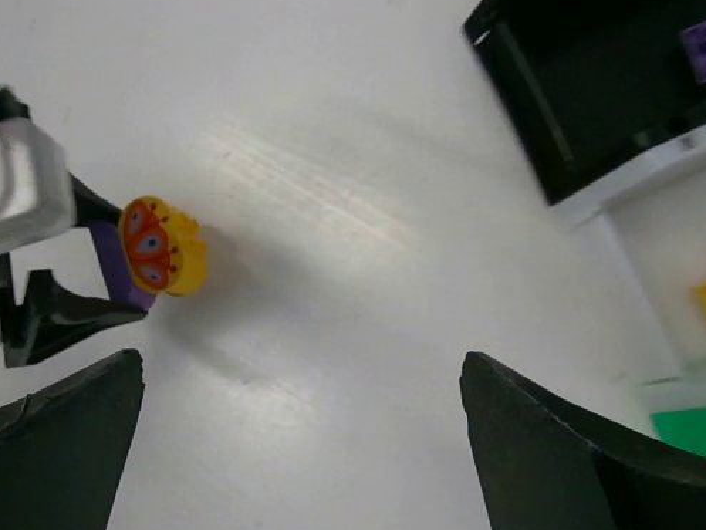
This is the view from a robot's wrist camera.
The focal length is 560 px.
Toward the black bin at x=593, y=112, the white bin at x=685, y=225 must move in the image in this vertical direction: up.
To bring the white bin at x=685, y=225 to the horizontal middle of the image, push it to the left.
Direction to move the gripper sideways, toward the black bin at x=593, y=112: right.
